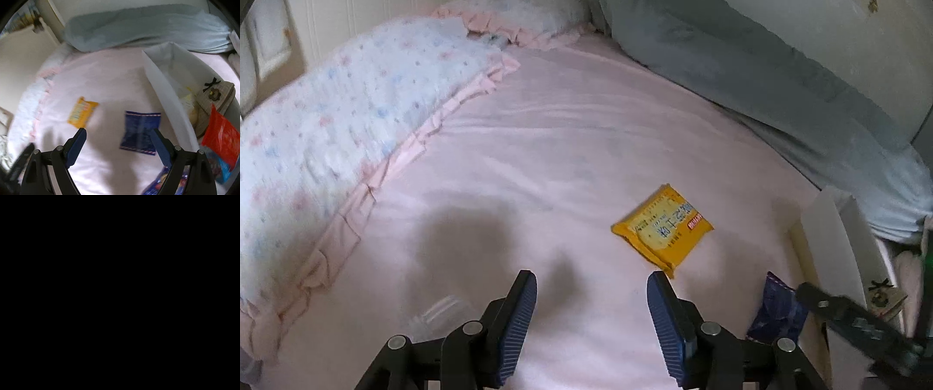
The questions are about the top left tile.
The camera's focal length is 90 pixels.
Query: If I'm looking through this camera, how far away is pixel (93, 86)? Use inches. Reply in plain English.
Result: Around 13.9 inches.
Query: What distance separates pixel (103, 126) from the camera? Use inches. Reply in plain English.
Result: 9.7 inches from the camera.
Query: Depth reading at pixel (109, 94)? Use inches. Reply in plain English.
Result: 11.8 inches from the camera.
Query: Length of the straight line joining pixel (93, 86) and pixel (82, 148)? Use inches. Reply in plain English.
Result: I get 9.2 inches.
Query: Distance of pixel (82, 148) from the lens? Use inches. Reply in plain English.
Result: Roughly 9.0 inches from the viewpoint.
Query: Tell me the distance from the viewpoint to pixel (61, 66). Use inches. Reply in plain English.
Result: Around 25.2 inches.
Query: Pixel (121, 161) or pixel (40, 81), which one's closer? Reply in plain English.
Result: Should be pixel (121, 161).
